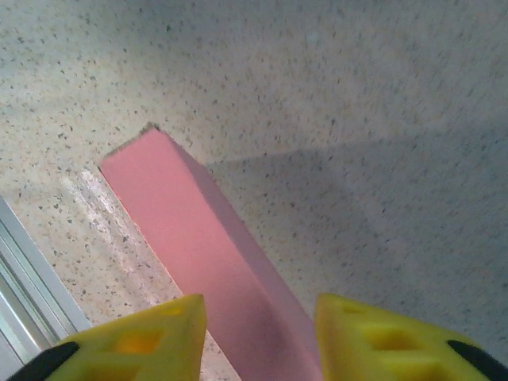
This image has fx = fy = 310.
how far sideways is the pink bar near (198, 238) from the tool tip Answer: Probably 2.3cm left.
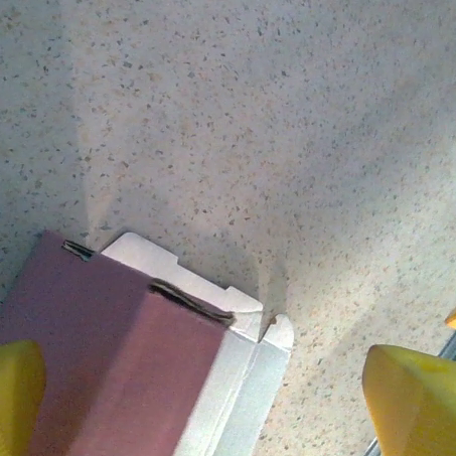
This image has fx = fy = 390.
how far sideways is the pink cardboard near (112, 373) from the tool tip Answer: Probably 2.1cm left.
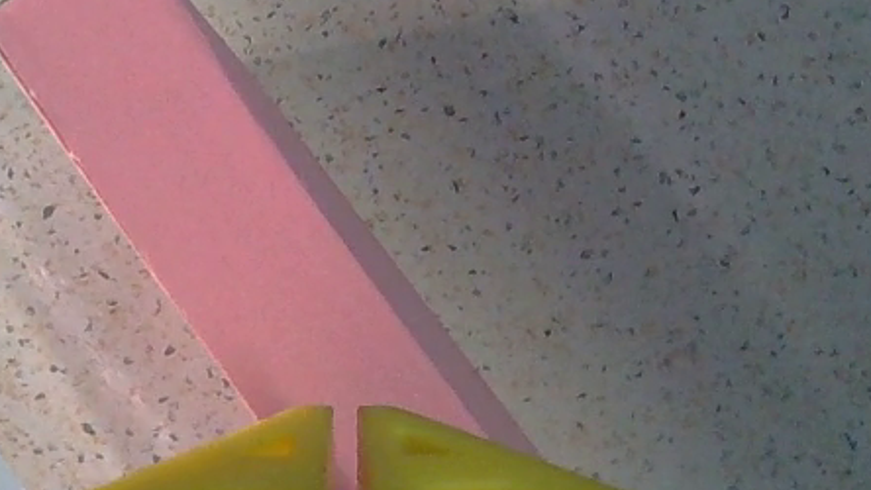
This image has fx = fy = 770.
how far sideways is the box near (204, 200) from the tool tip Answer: Probably 2.2cm left.
